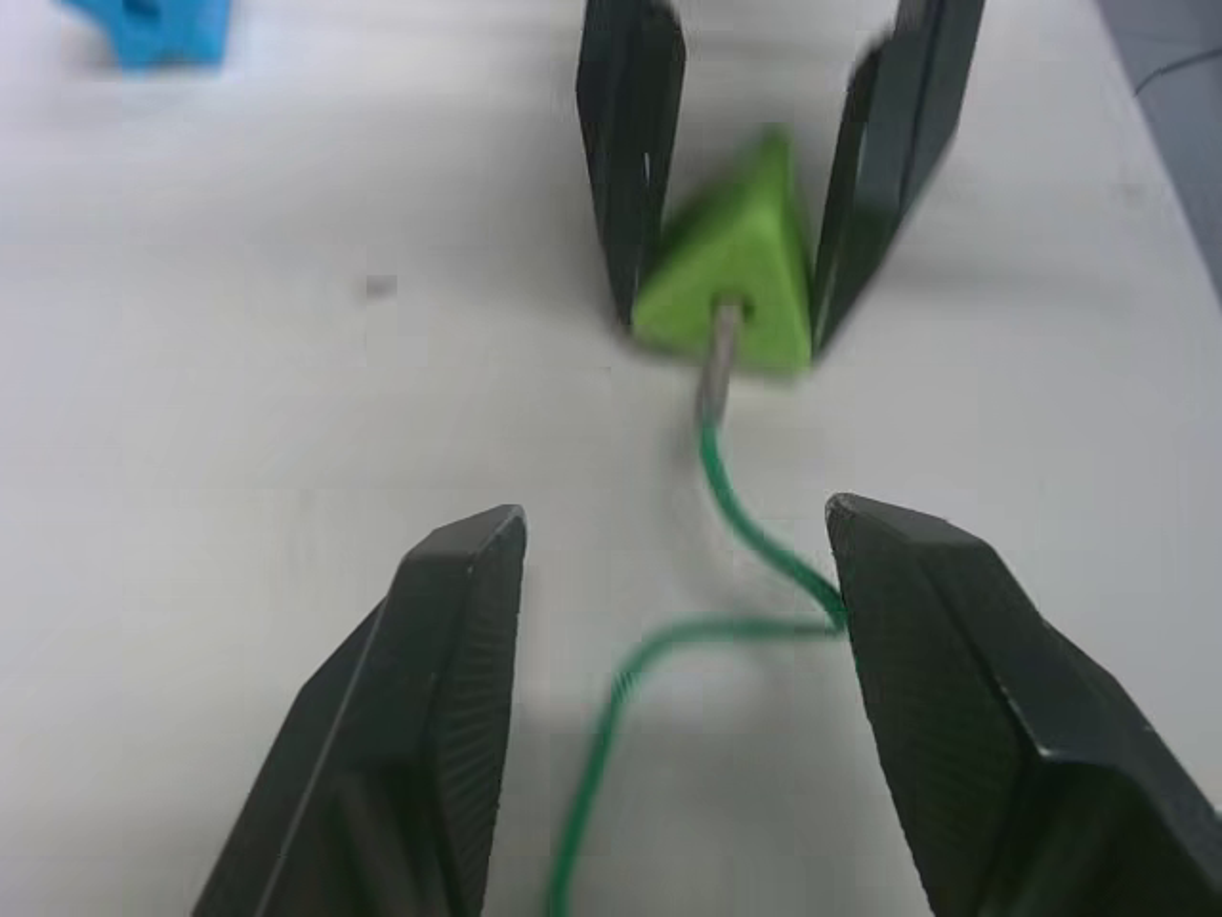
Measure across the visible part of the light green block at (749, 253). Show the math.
Real size: about 2.6 cm
Endpoints: (657, 253), (808, 253)
Apparent size = 808 - 657 = 151 px
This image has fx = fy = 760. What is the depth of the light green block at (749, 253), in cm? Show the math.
Depth = focal length * real size / apparent size = 760 * 2.6 / 151 = 13.1 cm
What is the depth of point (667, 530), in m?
0.120
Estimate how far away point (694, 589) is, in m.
0.114
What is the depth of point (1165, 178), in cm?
16.1
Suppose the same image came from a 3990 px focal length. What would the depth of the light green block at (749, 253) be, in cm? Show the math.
Depth = focal length * real size / apparent size = 3990 * 2.6 / 151 = 68.7 cm
